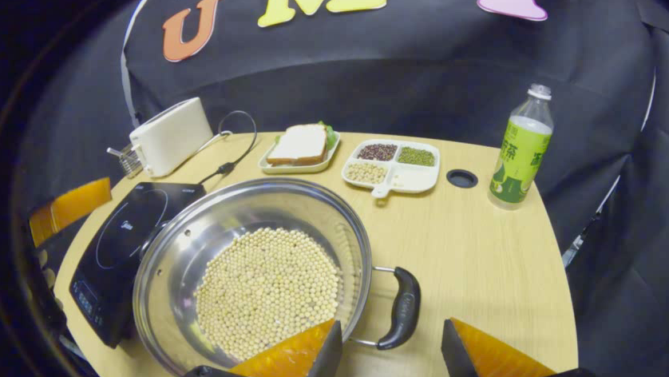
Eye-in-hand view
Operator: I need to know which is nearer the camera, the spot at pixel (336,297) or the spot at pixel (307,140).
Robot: the spot at pixel (336,297)
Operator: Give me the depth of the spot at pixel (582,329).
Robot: approximately 0.399 m
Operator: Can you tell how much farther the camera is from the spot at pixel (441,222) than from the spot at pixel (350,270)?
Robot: approximately 0.083 m
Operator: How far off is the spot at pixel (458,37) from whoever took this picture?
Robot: approximately 0.459 m
